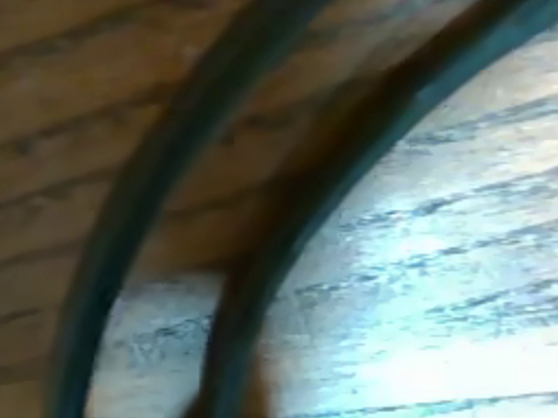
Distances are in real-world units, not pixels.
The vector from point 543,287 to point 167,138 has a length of 44 mm.
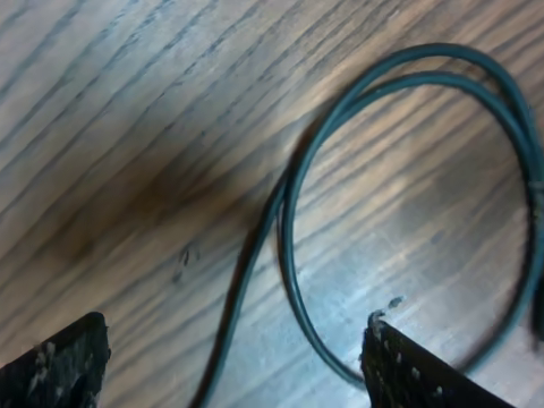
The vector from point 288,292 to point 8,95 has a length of 108 mm.
